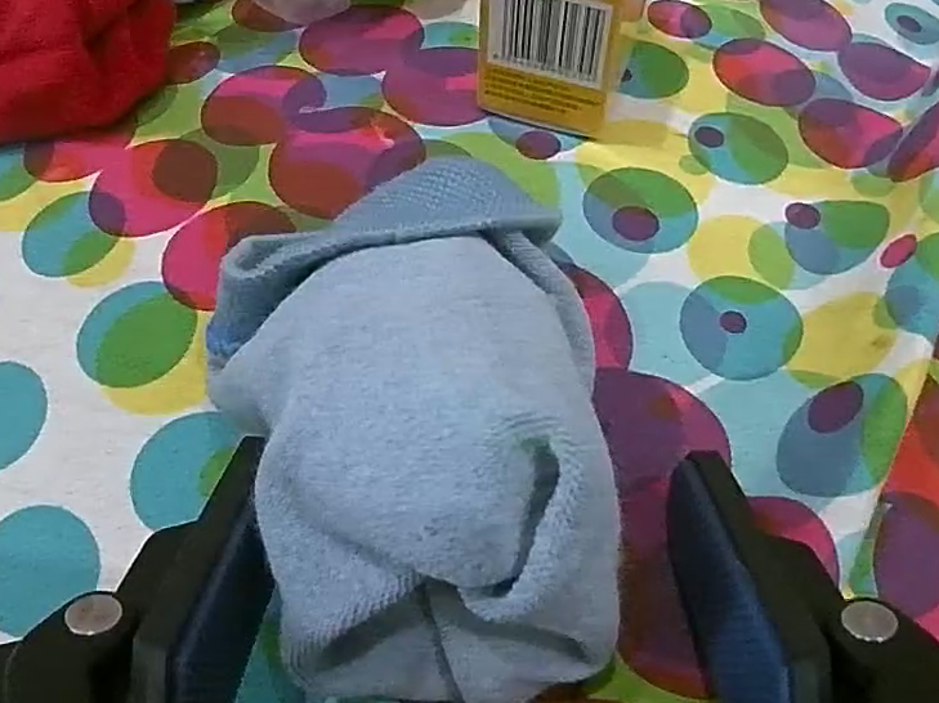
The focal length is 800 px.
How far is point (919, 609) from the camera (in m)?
0.112
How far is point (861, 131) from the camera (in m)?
0.184
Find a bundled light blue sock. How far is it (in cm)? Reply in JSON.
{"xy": [407, 354], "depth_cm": 9.1}
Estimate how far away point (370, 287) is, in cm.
10.6
